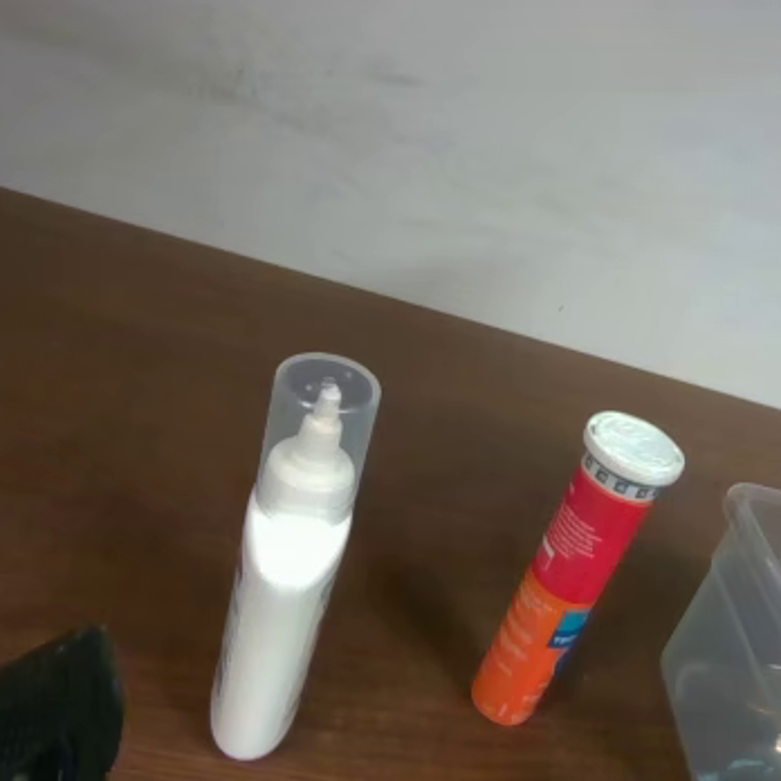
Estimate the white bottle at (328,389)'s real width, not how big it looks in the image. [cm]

2.6 centimeters

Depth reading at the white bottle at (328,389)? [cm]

20.1 centimeters

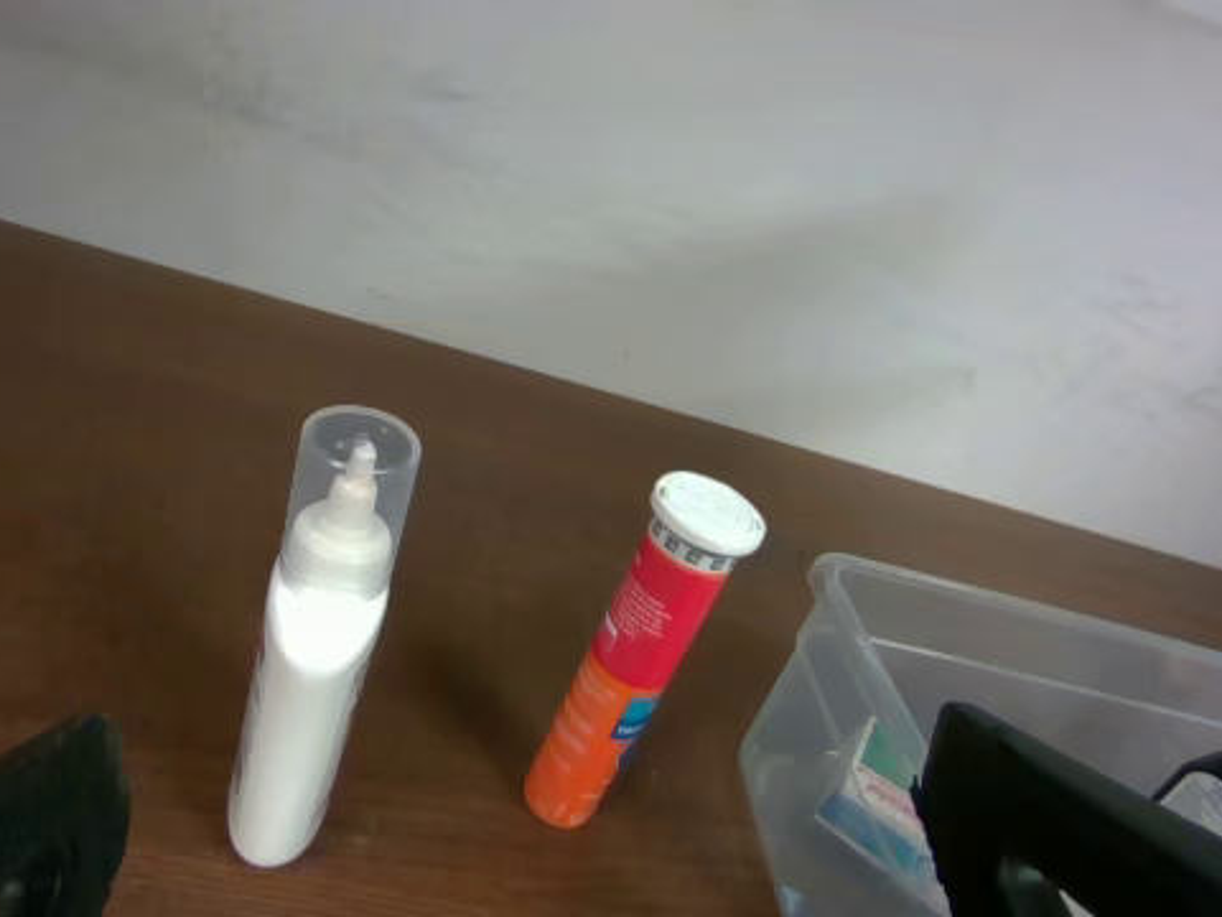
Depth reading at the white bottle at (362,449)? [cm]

20.1 centimeters

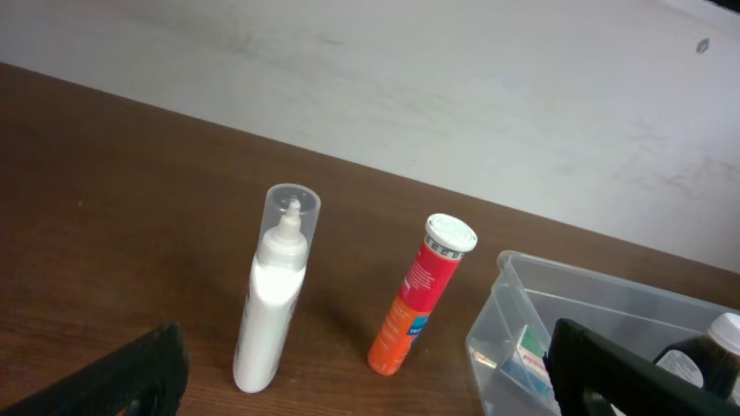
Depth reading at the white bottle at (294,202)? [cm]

20.1 centimeters

